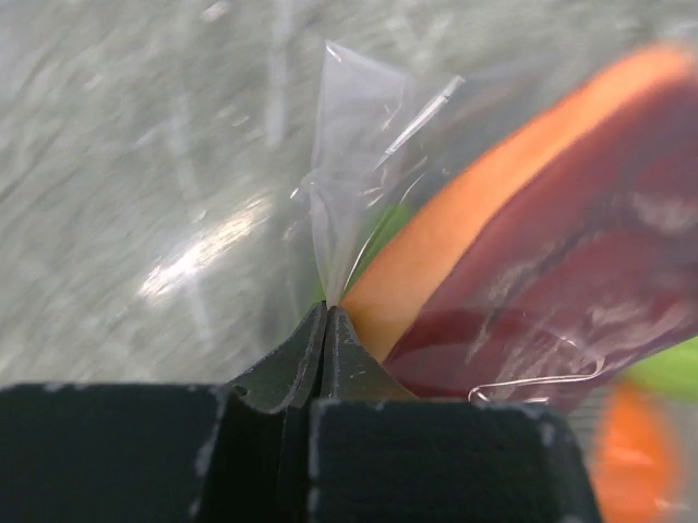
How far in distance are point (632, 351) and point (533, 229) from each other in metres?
0.068

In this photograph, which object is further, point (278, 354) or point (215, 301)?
point (215, 301)

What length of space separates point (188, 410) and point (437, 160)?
191 mm

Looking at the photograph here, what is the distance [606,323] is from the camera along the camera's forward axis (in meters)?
0.169

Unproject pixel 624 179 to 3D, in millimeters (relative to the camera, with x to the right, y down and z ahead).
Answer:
(99, -31, 152)

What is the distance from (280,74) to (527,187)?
128mm

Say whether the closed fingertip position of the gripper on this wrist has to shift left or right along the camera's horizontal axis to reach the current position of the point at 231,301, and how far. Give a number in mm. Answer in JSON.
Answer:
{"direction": "left", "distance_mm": 51}

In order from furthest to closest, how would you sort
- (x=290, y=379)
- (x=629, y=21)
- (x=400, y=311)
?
(x=629, y=21), (x=400, y=311), (x=290, y=379)

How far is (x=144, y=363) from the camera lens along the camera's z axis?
0.670 feet

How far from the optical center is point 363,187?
0.197m

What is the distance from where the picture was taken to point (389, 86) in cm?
20.6

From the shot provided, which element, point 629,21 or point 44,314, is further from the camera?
point 629,21

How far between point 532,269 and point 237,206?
134mm

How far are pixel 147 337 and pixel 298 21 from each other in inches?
6.61

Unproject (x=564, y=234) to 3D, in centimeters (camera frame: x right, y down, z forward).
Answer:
(8.0, -1.1, 15.7)

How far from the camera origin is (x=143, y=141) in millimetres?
197

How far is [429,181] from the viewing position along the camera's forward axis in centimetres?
20.2

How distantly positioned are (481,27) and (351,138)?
0.302ft

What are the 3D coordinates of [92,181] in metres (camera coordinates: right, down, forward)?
(-0.118, -0.038, 0.195)

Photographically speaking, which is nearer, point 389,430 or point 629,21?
point 389,430

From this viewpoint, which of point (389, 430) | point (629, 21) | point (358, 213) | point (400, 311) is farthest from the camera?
point (629, 21)

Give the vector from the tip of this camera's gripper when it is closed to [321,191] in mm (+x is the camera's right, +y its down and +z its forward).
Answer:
(-7, -53, 56)

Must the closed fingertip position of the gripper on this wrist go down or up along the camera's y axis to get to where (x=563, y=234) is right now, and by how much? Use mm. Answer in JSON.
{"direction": "up", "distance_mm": 29}

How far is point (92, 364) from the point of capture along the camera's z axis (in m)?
0.201

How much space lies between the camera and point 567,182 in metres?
0.147

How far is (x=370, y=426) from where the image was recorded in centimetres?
3.2

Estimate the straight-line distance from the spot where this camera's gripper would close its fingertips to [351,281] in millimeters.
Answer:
17
